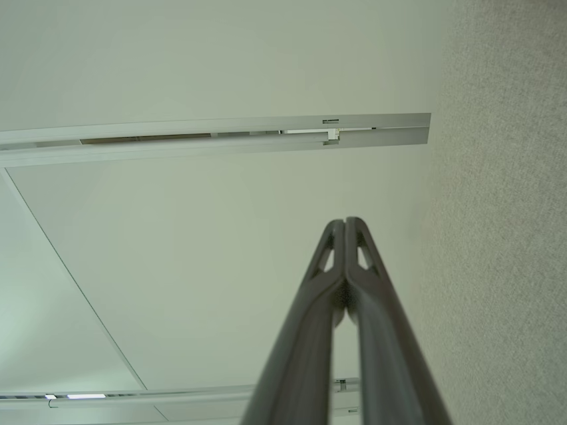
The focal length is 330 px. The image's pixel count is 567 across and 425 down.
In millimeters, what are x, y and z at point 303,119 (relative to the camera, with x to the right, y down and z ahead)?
(46, -203, 709)

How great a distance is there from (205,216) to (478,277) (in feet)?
2.39

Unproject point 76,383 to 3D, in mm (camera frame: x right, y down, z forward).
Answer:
(-798, 666, 1391)

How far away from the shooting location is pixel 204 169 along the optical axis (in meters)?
0.81

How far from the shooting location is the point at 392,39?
59.3 centimetres

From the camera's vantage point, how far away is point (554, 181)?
15.8 centimetres

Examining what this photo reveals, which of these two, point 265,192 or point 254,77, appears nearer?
point 254,77

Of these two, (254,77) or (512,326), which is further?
(254,77)

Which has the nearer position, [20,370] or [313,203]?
[313,203]

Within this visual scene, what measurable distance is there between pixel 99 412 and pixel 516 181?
1.84 m

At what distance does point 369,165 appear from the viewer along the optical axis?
757 mm

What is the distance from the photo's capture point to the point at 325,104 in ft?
2.24

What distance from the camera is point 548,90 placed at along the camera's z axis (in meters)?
0.16

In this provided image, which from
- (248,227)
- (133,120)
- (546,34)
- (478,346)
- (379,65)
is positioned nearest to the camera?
(546,34)

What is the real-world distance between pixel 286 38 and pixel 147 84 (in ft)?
0.99

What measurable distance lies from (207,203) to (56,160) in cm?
34.9

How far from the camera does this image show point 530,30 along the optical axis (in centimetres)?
17.0

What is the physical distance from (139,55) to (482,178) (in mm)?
675

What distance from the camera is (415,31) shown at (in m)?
0.58

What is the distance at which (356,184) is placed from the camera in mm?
790

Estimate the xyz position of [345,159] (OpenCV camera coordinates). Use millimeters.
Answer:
(147, -125, 755)

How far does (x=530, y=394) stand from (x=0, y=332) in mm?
1535

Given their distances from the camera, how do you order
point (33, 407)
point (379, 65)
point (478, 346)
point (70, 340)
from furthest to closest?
point (33, 407) > point (70, 340) > point (379, 65) > point (478, 346)
